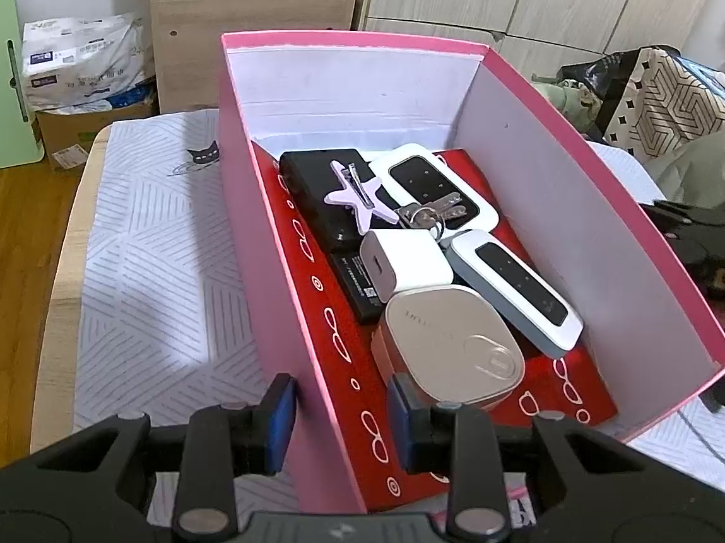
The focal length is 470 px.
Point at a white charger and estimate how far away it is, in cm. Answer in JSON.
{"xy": [400, 259], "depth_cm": 26.7}
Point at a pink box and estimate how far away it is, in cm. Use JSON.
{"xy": [291, 88], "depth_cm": 31.1}
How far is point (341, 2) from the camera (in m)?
0.923
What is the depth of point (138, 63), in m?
1.046
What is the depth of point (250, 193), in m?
0.206
